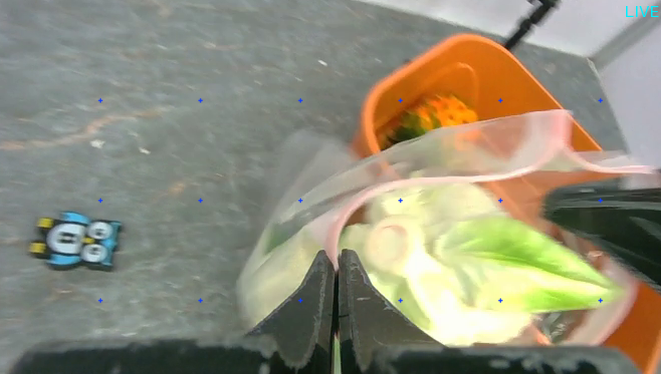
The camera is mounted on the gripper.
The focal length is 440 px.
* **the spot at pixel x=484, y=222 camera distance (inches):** 8.5
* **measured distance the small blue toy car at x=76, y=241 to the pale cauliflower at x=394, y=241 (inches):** 13.1
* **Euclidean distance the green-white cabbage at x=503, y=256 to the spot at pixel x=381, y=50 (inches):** 21.6
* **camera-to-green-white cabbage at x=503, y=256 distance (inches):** 8.3
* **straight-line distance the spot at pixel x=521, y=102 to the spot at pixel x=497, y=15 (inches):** 14.4
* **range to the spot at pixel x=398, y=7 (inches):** 30.3
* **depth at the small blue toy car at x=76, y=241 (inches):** 16.1
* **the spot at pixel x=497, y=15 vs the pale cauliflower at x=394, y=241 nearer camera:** pale cauliflower at x=394, y=241
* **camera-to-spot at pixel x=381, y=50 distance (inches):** 27.5
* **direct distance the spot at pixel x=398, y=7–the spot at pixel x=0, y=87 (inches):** 23.4
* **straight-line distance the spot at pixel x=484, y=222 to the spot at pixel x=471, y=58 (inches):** 15.1
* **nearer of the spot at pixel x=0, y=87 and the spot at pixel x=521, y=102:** spot at pixel x=0, y=87
